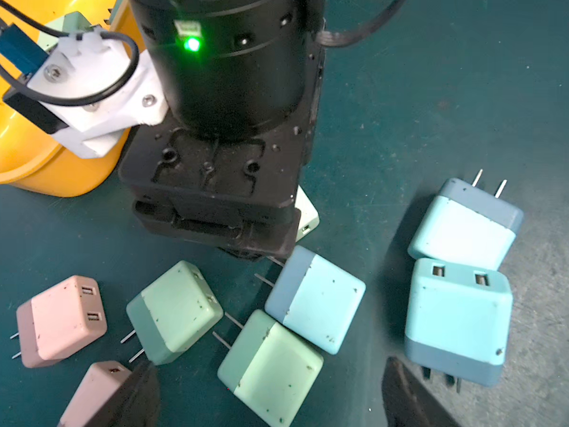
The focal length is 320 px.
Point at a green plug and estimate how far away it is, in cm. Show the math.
Pixel: (175, 311)
Opposite edges: (150, 283), (195, 342)
Span in the image = sqrt((195 - 150)**2 + (342 - 283)**2) = 74 px
True span ~ 4.1 cm
Depth = focal length * true span / span in the image = 320 * 4.1 / 74 = 17.7 cm
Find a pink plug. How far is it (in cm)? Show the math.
Pixel: (61, 320)
Opposite edges: (43, 292), (75, 352)
Span in the image = sqrt((75 - 43)**2 + (352 - 292)**2) = 68 px
True span ~ 4.2 cm
Depth = focal length * true span / span in the image = 320 * 4.2 / 68 = 19.8 cm
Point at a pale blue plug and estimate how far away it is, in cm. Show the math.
Pixel: (317, 301)
Opposite edges: (277, 278), (351, 319)
Span in the image = sqrt((351 - 277)**2 + (319 - 278)**2) = 85 px
True span ~ 4.3 cm
Depth = focal length * true span / span in the image = 320 * 4.3 / 85 = 16.2 cm
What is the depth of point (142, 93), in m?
0.120
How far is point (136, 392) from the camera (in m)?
0.077
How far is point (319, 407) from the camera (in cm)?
17.5
